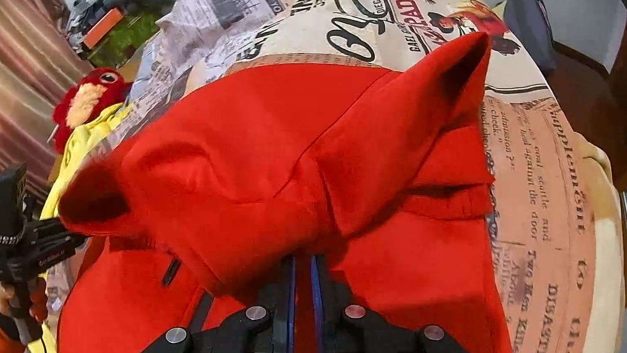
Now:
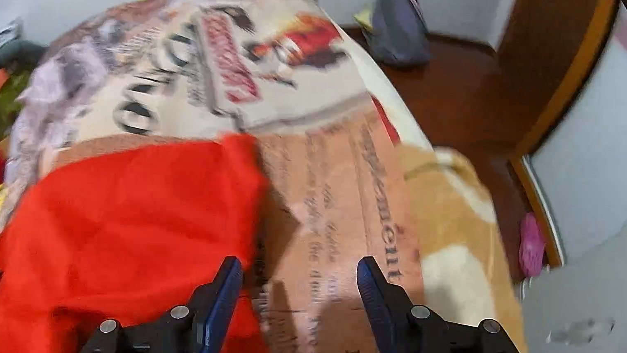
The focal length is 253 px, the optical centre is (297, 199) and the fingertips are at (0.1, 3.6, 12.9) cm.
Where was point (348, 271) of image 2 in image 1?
[555, 217]
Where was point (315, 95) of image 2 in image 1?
[505, 74]
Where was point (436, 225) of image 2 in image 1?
[600, 200]
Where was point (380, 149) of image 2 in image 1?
[566, 131]
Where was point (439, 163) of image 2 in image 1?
[595, 157]
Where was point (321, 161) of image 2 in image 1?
[527, 127]
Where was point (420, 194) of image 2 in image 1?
[589, 174]
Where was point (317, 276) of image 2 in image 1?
[535, 216]
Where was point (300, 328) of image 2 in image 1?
[521, 259]
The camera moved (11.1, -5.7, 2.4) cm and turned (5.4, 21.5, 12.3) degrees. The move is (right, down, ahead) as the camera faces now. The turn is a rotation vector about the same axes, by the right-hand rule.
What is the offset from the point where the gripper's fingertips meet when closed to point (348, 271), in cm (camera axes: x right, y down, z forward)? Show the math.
Match in image 1: (555, 217)
Lens distortion: too large to triangulate
Estimated depth ≈ 16.0 cm
Right of the camera ≈ 3.4 cm
Down from the camera ≈ 4.7 cm
Offset = (right, down, depth) - fingertips = (3.4, 4.7, 16.0) - (0.1, 3.6, 12.9) = (3.3, 1.1, 3.1) cm
Between the fingers? no
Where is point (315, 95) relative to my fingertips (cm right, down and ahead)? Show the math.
Match in image 1: (505, 74)
Lens distortion: too large to triangulate
Estimated depth ≈ 27.7 cm
Right of the camera ≈ 2.2 cm
Down from the camera ≈ -12.1 cm
Offset = (right, down, depth) - fingertips = (2.2, -12.1, 27.7) - (0.1, 3.6, 12.9) = (2.1, -15.7, 14.8) cm
Between the fingers? no
